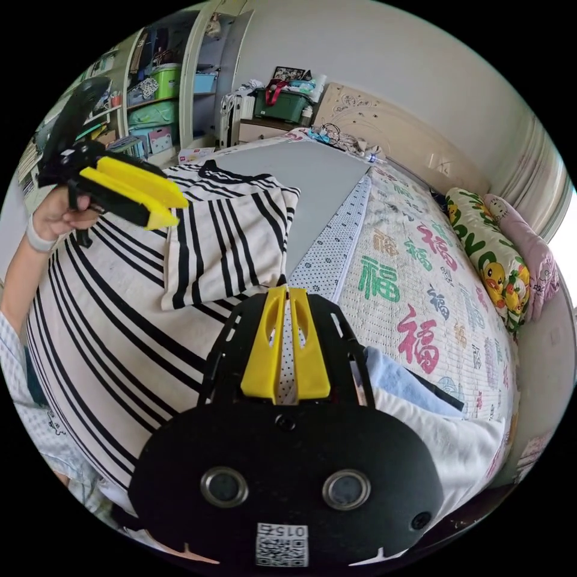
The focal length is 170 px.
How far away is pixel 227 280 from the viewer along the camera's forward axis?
204 mm

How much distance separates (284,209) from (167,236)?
8.32 inches

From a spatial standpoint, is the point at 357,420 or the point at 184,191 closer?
the point at 357,420

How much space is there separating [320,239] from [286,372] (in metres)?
0.229

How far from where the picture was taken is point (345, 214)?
14.61 inches

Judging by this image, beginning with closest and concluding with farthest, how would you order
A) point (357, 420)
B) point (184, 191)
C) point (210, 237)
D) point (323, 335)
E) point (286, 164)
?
point (357, 420) → point (323, 335) → point (210, 237) → point (184, 191) → point (286, 164)

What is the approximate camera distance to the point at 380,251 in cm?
33.4

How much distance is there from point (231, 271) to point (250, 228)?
0.092 metres

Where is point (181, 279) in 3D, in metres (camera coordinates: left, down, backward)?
(0.139, -0.015, -0.193)

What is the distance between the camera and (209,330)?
0.173 metres

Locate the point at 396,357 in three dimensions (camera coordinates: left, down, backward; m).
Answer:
(-0.161, 0.099, -0.213)

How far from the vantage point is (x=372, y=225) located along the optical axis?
0.381 m

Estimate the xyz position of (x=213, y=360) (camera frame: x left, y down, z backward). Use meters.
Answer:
(0.034, 0.031, -0.068)

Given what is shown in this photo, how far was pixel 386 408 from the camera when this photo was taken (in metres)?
0.099

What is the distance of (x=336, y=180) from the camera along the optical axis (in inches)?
19.06

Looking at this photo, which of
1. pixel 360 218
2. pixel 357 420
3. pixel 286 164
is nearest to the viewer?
pixel 357 420

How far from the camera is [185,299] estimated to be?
182 millimetres

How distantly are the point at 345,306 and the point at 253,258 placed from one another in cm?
15.0

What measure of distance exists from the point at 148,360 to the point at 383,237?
49.3 centimetres

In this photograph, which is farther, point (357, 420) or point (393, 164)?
point (393, 164)

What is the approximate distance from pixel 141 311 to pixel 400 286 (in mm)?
423

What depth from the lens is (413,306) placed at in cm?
27.2

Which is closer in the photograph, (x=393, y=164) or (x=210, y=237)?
(x=210, y=237)
